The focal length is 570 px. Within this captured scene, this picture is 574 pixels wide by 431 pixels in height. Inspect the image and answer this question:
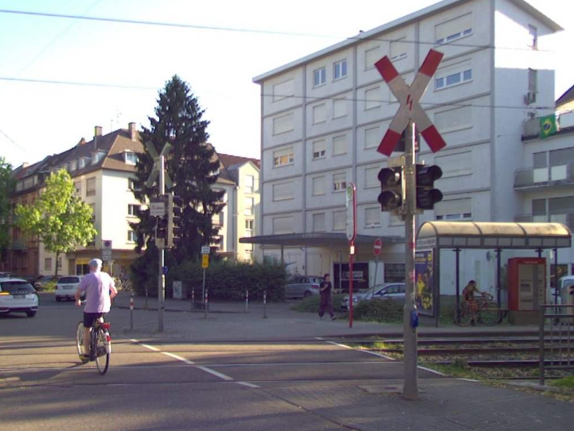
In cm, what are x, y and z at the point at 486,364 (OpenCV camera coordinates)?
(362, 268, 1099)

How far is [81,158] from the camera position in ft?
205

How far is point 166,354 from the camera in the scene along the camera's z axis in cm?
1023

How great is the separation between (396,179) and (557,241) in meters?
25.7

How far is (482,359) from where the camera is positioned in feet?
38.9

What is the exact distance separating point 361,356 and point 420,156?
32367 millimetres

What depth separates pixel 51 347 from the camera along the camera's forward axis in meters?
10.6

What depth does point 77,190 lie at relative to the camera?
62.0 m

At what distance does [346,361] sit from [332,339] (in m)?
3.66

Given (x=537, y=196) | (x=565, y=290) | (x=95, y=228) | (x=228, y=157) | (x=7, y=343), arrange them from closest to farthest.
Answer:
(x=7, y=343)
(x=565, y=290)
(x=537, y=196)
(x=95, y=228)
(x=228, y=157)

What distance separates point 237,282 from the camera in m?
32.5

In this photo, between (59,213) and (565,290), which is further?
(59,213)

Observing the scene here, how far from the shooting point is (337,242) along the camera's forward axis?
43.3m

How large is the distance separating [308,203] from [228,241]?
22.8m

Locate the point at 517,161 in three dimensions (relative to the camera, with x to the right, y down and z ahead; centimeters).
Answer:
(1471, -330, 4030)

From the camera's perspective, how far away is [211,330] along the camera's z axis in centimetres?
1513

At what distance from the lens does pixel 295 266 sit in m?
49.1

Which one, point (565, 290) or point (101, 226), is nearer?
point (565, 290)

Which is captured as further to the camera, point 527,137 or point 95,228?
point 95,228

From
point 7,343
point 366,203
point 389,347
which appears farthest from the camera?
point 366,203

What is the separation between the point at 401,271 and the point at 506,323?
2419 centimetres

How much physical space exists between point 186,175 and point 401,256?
1639 centimetres

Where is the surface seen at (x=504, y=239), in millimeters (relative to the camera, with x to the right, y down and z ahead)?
(5971, 706, 17141)
